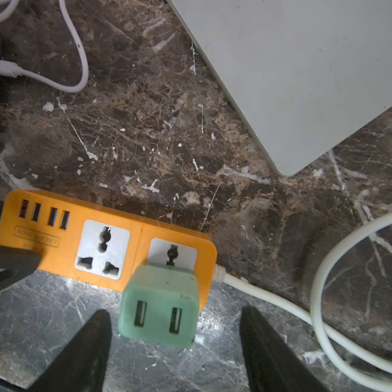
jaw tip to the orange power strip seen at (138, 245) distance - 7.0 centimetres
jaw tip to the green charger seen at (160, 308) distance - 2.0 centimetres
